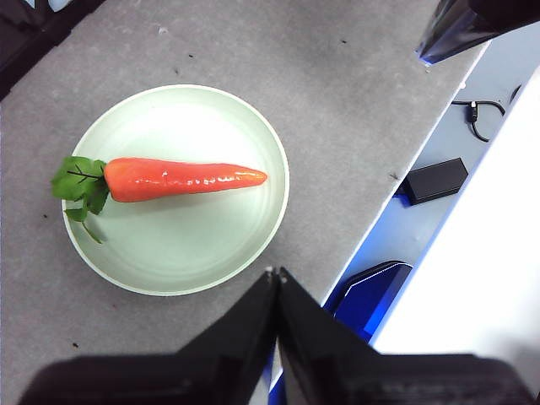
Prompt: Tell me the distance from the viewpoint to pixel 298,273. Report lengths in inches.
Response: 13.3 in

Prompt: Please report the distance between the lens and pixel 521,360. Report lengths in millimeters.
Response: 305 mm

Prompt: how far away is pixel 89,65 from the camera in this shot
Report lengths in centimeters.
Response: 41.0 cm

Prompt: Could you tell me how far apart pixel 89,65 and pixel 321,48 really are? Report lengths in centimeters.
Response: 24.8 cm

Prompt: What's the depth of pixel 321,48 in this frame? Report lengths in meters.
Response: 0.412 m

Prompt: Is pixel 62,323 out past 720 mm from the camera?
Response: No

